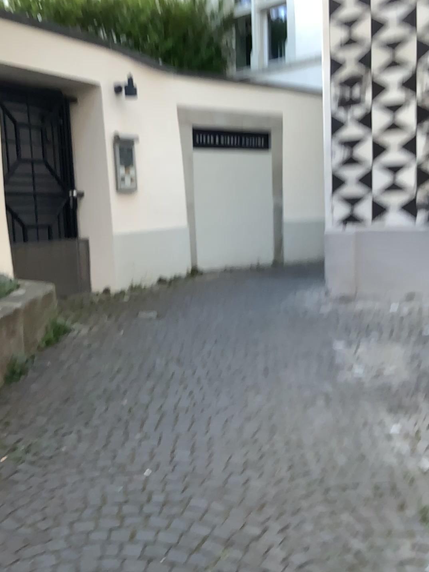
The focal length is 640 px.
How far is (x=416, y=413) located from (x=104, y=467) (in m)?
1.66

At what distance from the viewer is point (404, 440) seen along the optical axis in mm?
3096

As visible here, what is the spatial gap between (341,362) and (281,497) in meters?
1.92

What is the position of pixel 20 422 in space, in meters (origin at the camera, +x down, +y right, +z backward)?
(0.71, -1.00, -3.29)

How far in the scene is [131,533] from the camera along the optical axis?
2.27m

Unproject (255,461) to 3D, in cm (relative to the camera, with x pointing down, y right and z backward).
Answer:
(78, 18, -287)

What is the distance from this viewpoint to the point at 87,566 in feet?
6.79

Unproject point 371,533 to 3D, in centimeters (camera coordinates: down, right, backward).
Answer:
(89, 56, -232)

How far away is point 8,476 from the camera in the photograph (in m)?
2.69

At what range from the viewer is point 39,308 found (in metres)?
4.65

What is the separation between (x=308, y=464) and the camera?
9.38 feet

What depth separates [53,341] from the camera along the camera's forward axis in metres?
4.86

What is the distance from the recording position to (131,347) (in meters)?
4.72

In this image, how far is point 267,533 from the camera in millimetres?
2299
